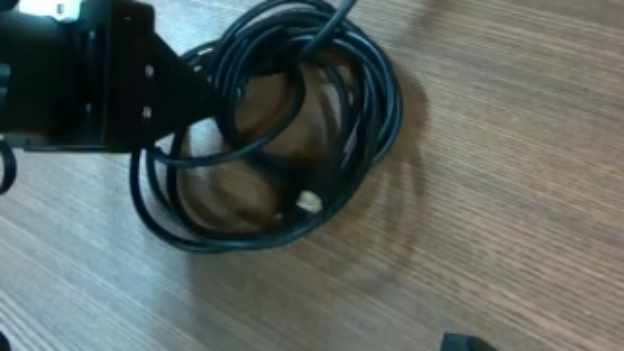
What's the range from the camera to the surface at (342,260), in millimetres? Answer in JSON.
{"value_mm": 328}
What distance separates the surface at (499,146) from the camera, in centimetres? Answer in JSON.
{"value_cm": 32}
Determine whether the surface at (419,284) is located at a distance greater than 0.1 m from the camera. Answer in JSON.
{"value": true}
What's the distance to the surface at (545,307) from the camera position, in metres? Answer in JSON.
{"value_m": 0.29}
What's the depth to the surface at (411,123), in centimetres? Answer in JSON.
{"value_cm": 34}
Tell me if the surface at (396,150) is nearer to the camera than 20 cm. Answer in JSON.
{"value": false}
